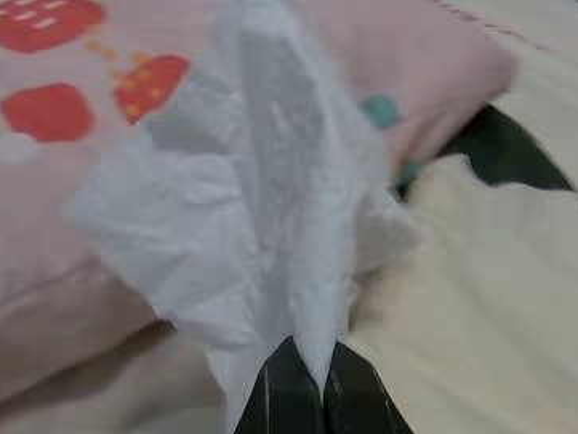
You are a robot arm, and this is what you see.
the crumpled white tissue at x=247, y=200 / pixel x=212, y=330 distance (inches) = 1.2
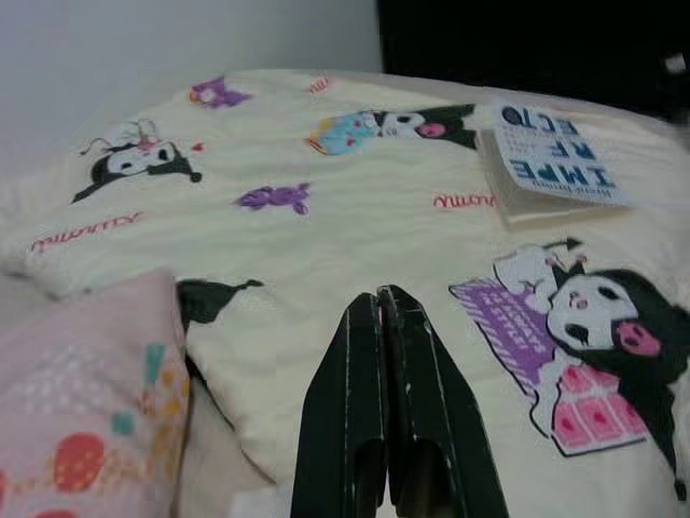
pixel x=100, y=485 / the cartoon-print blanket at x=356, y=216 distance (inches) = 16.0
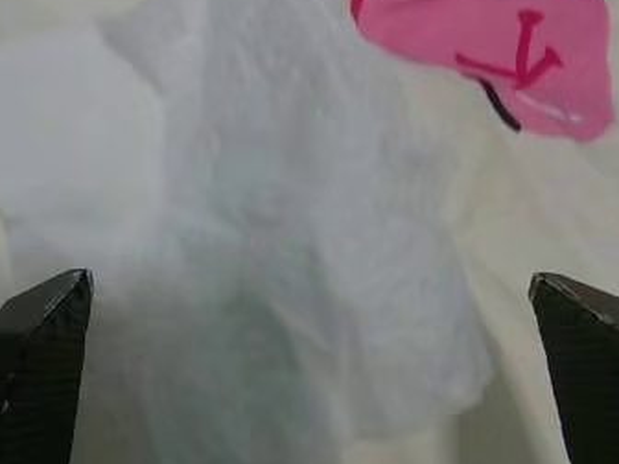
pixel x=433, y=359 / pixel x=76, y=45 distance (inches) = 3.4
